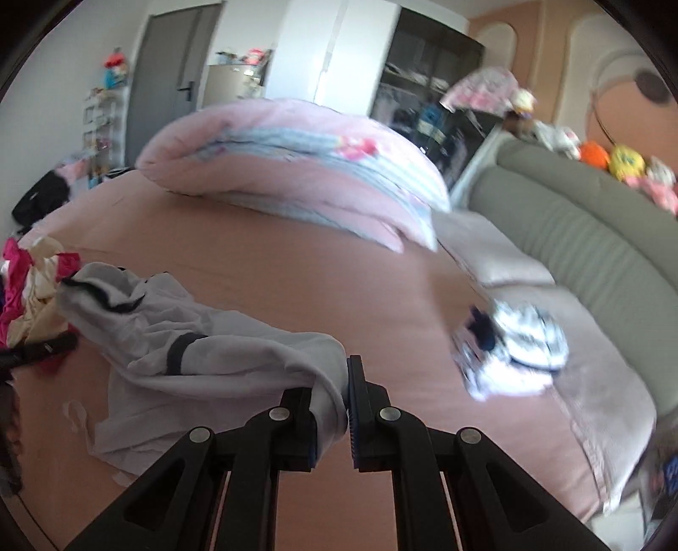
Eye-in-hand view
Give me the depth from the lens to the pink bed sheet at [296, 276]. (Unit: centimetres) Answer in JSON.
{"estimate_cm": 51.1}
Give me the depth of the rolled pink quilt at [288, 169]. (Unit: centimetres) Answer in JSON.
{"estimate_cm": 61.8}
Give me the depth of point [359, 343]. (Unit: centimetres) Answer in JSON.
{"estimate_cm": 40.4}
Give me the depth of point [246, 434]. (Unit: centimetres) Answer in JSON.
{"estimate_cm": 6.5}
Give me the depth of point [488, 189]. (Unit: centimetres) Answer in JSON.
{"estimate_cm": 112.6}
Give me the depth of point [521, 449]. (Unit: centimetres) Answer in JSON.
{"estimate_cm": 27.3}
